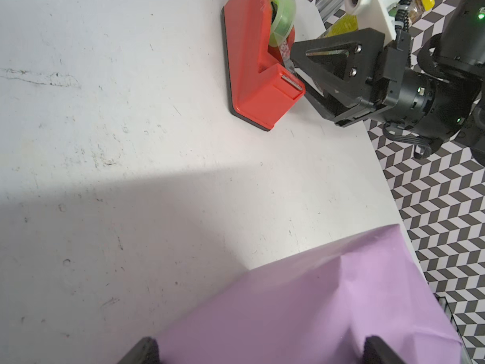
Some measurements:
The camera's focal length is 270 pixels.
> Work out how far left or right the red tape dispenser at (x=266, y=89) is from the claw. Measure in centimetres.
right 2.1 centimeters
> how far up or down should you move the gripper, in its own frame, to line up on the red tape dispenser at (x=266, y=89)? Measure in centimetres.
up 5.4 centimeters
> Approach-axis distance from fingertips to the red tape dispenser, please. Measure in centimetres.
22.3 centimeters
